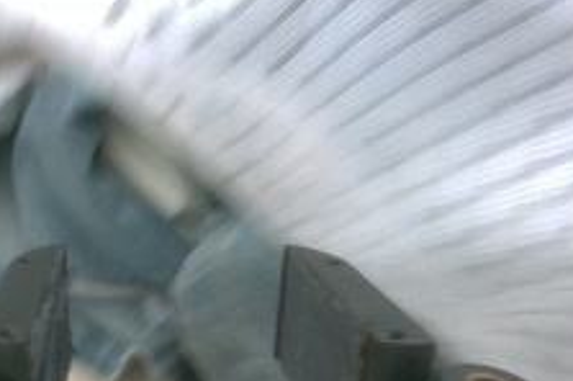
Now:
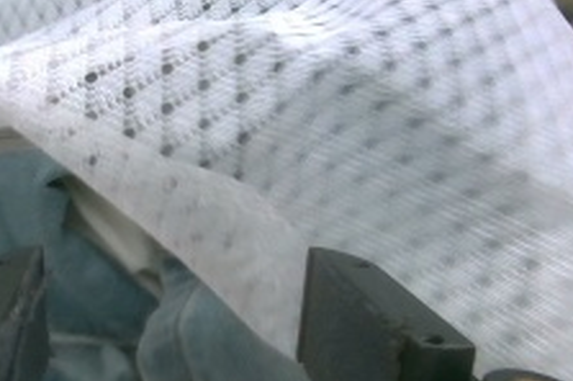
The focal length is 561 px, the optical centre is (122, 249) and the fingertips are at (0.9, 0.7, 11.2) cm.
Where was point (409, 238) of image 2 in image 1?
[439, 126]
